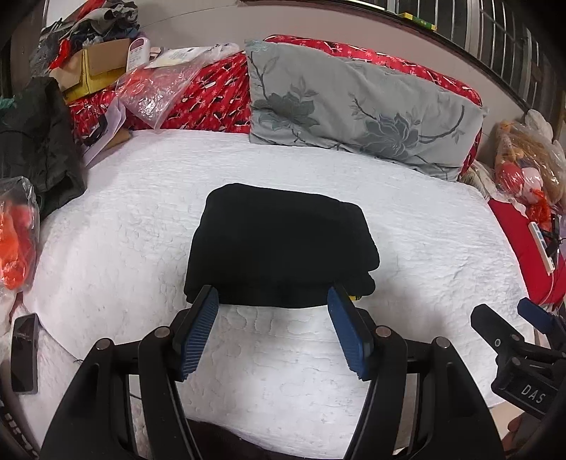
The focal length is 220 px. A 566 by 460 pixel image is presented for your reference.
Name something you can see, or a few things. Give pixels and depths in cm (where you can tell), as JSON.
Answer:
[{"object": "dark garment", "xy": [35, 142]}, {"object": "white quilted bed", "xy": [425, 248], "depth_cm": 29.0}, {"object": "black pants", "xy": [279, 244], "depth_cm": 21.4}, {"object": "phone", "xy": [25, 352]}]

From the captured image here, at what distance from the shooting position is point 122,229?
0.900 ft

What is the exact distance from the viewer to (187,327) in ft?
0.25

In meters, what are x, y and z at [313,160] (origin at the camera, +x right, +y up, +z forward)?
(0.087, 0.153, 0.439)

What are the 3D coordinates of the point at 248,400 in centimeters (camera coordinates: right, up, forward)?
(-2.4, -16.2, 16.5)

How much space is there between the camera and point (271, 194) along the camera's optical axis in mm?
255

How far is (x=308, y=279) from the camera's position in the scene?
0.643ft

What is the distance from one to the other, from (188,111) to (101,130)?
29.7cm

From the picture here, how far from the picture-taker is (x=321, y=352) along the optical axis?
19.5cm

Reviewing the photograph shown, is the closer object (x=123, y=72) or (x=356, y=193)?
(x=356, y=193)

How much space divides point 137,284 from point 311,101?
0.47 metres

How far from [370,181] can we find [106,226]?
19.11 inches

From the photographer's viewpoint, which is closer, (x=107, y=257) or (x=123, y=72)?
(x=107, y=257)

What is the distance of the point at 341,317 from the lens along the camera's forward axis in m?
0.09

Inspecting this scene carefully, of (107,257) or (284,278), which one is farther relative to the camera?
(107,257)

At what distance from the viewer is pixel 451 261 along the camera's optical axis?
274 mm

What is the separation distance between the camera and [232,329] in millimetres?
205

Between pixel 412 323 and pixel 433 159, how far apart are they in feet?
1.51
